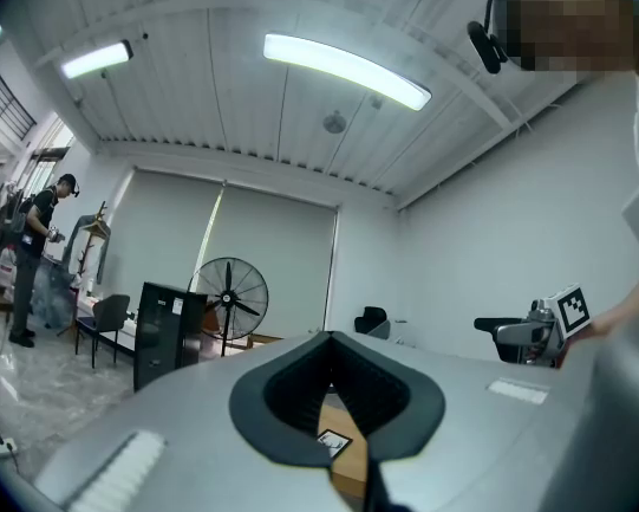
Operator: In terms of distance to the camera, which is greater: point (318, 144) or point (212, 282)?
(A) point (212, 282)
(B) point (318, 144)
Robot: (B)
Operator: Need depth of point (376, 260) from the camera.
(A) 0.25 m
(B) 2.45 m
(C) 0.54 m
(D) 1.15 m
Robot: (B)
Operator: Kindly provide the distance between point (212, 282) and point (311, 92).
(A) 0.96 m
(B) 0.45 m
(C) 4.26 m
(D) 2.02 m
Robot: (D)
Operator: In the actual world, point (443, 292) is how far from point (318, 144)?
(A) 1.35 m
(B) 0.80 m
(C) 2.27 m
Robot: (C)
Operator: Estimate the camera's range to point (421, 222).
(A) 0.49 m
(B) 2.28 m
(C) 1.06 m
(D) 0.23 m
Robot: (B)
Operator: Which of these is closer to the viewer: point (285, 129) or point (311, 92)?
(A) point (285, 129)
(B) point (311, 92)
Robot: (B)
